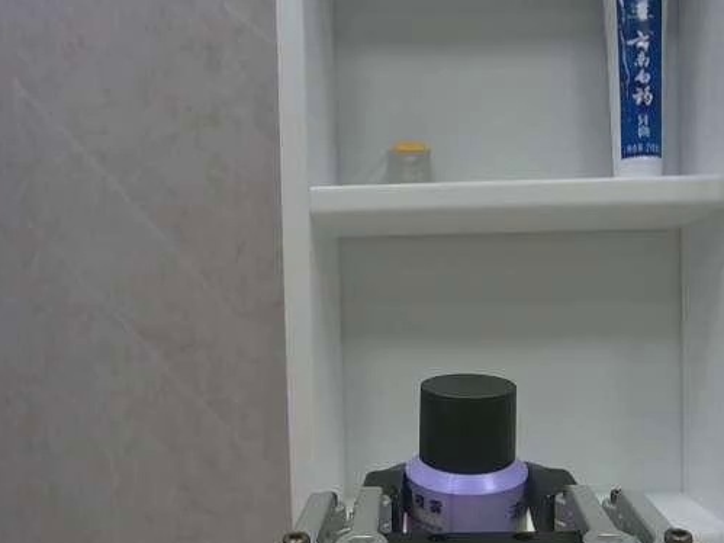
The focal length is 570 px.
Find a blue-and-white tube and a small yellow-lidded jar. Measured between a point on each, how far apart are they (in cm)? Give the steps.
Blue-and-white tube: at (637, 82), depth ≈ 38.7 cm
Small yellow-lidded jar: at (409, 161), depth ≈ 40.2 cm
Offset across the image ≈ 16.5 cm
Depth offset = 40.2 − 38.7 = 1.5 cm
Straight-line distance = √(offset across the image² + depth offset²) = √(16.5² + 1.5²) = 16.6 cm
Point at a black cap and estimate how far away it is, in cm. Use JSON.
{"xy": [466, 455], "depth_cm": 19.3}
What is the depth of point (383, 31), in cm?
43.3
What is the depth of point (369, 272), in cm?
45.0
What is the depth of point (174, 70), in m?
0.45
